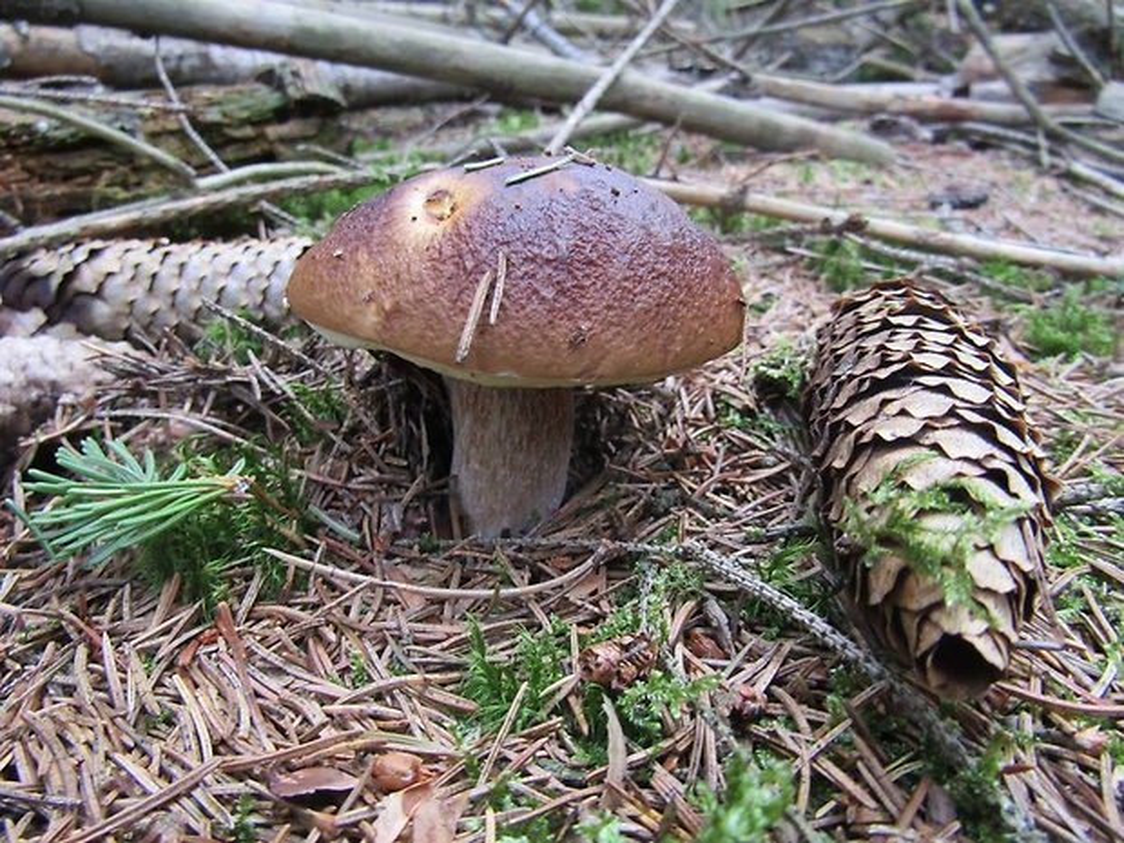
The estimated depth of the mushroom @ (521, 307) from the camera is 219 mm.
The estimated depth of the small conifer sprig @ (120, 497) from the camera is 232 mm.
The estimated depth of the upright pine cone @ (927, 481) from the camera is 202 mm.
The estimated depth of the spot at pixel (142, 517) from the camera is 227 mm.
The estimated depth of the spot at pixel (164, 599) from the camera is 239 mm.
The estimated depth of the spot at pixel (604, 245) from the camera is 229 mm.
